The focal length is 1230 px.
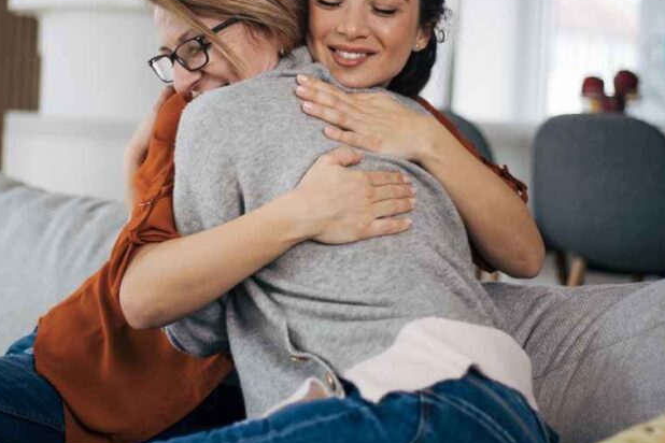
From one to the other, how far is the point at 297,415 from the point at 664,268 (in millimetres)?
2450

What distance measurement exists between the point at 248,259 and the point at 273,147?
5.4 inches

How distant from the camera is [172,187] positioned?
1396 millimetres

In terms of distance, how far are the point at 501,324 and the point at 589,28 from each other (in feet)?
17.3

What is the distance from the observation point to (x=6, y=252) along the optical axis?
2.18 meters

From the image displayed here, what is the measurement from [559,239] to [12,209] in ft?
6.11

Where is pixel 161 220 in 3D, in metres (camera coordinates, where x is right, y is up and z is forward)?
(-0.19, 0.00, 1.35)

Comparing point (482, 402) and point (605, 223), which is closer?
point (482, 402)

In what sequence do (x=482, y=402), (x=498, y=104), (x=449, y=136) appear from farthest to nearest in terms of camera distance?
(x=498, y=104) > (x=449, y=136) > (x=482, y=402)

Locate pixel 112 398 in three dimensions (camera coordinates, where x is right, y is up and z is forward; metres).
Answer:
(-0.29, -0.23, 1.62)

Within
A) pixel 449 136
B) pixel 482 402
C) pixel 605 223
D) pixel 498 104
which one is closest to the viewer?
pixel 482 402

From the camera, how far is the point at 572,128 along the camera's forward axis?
3.47 meters

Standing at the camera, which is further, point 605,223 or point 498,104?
point 498,104

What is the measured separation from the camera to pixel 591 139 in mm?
3430

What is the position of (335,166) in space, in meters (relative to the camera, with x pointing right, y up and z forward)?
(0.00, 0.06, 1.30)

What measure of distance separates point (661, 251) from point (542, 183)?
41cm

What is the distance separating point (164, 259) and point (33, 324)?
883 mm

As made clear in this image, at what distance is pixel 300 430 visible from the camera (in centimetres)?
115

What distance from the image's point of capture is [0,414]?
1.56 metres

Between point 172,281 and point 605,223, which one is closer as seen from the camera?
point 172,281

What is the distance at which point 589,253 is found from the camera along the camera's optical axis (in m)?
3.55

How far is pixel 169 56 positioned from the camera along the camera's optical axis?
4.88 feet

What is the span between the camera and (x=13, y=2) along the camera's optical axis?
11.6 ft
